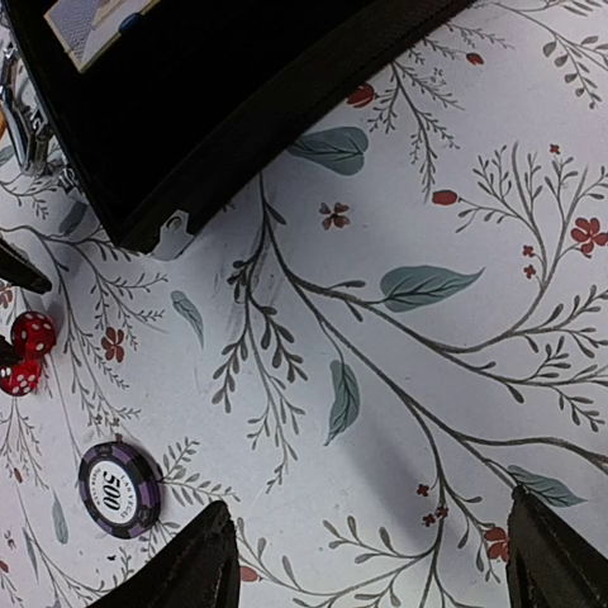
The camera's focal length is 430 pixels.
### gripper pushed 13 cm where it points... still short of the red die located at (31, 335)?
No

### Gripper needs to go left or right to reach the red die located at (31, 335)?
Left!

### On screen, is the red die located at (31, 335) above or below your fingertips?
Above

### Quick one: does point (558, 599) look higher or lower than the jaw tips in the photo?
Lower

